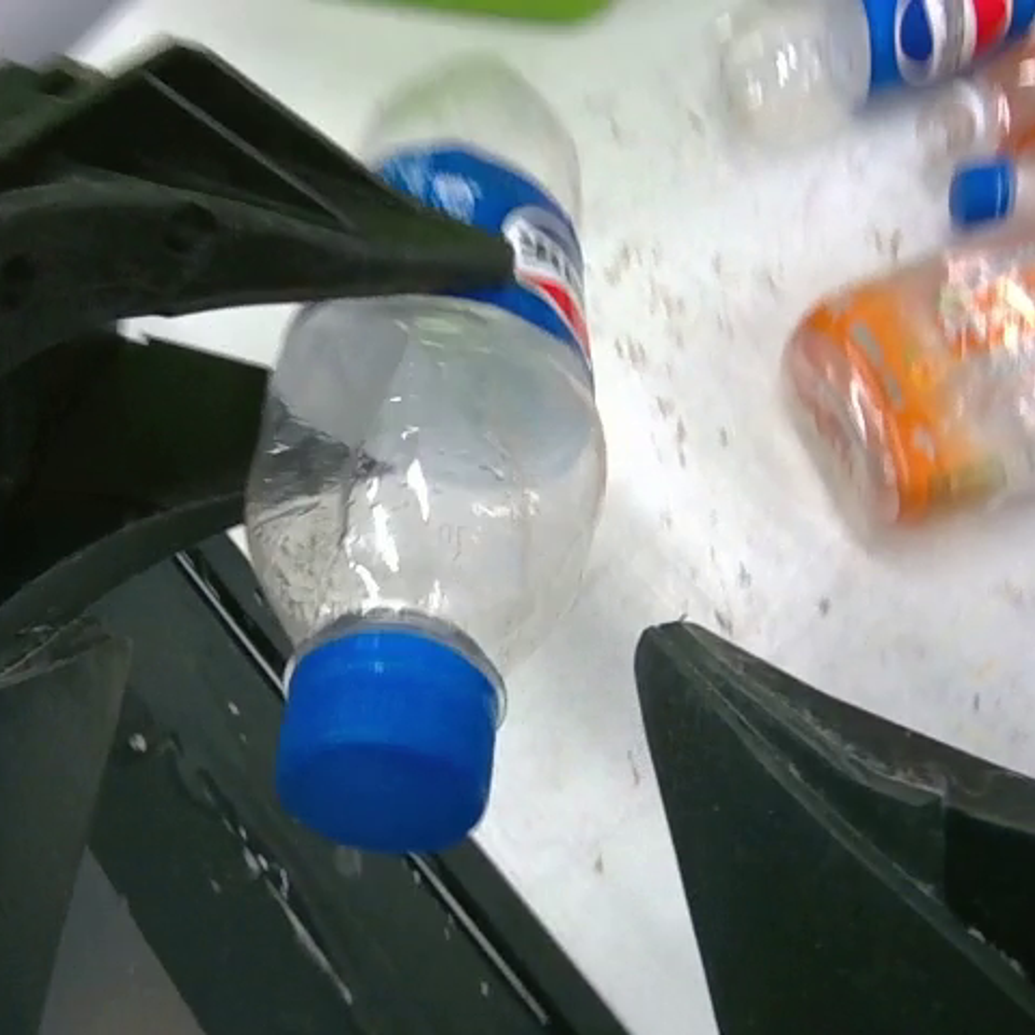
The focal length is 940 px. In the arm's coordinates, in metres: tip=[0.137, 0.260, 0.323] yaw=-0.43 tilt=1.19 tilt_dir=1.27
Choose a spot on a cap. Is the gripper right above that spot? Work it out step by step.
Cap: at (384, 755)
Spot straight below the gripper: (375, 631)
Error right in the picture ~ 0.010 m
Error up in the picture ~ -0.020 m
Picture right, in the arm's axes = (cos(yaw), sin(yaw)) = (cos(-0.43), sin(-0.43)) = (0.909, -0.417)
Picture up, in the arm's axes = (-sin(yaw), cos(yaw)) = (0.417, 0.909)
Move = error right * picture right + error up * picture up = 0.010 * (0.909, -0.417) + (-0.020) * (0.417, 0.909) = (0.001, -0.022) m
Goal = tip + move = (0.137, 0.260) + (0.001, -0.022) = (0.138, 0.238) m
Length of the move = sqrt(0.001**2 + (-0.022)**2) = 0.022 m
Lined up (within 0.02 m)? 0.022 >= 0.02, so no
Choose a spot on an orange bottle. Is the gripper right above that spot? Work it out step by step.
Orange bottle: at (975, 367)
Spot straight below the gripper: (375, 631)
Error right in the picture ~ 0.168 m
Error up in the picture ~ 0.141 m
Picture right, in the arm's axes = (cos(yaw), sin(yaw)) = (cos(-0.43), sin(-0.43)) = (0.909, -0.417)
Picture up, in the arm's axes = (-sin(yaw), cos(yaw)) = (0.417, 0.909)
Move = error right * picture right + error up * picture up = 0.168 * (0.909, -0.417) + 0.141 * (0.417, 0.909) = (0.212, 0.058) m
Goal = tip + move = (0.137, 0.260) + (0.212, 0.058) = (0.349, 0.318) m
Length of the move = sqrt(0.212**2 + 0.058**2) = 0.220 m
Lined up (within 0.02 m)? 0.220 >= 0.02, so no
